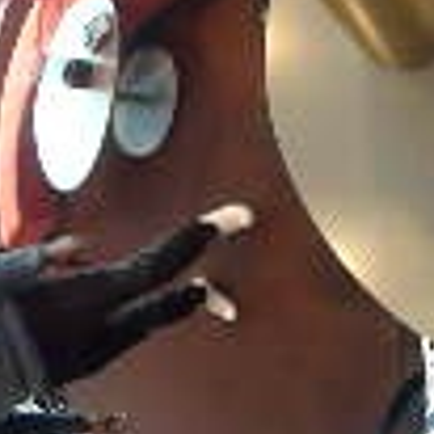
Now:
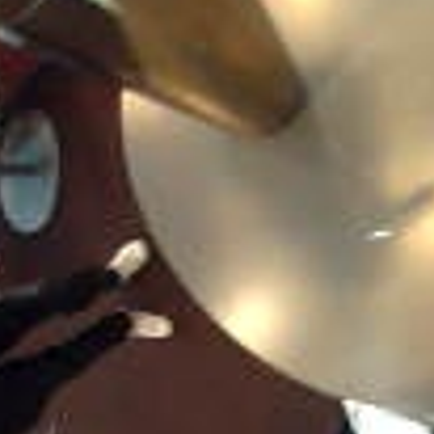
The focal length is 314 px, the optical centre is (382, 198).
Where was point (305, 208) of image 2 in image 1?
[431, 147]
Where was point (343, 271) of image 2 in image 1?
out of view
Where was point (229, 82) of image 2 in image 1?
[400, 4]
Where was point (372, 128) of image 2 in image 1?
out of view
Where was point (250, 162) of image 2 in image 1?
[386, 96]
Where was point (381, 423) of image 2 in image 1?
out of view
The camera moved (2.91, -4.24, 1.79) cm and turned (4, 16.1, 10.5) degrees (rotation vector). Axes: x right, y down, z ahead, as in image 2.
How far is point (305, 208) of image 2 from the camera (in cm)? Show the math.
In image 1: (431, 147)
Lens distortion: small
Without the rotation = (431, 147) rotated by (-4, -16.1, -10.5) degrees = (335, 169)
Parallax in y = 169 - 208 = -39 px
Pixels from centre = 169 - 198 = -29 px
Depth = (focal length * move down - pixels from centre * move ahead) / parallax = (314 * (-4.24) - (-29) * 1.79) / (-39) = (-1331.36 - (-51.91)) / (-39) = -1279.45 / (-39) = 32.8 cm
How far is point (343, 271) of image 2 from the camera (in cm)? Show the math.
In image 1: out of view, so can't triangulate
Estimated depth: about 33.0 cm
